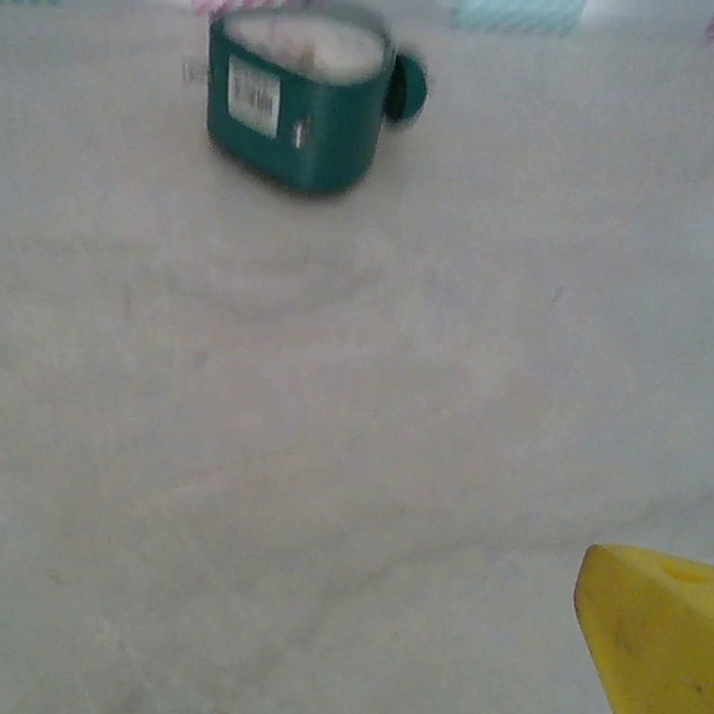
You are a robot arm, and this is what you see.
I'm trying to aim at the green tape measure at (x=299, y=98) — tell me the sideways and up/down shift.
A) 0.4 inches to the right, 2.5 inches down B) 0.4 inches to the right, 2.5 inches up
B)
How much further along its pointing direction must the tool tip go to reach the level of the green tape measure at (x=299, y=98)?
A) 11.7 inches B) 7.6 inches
B)
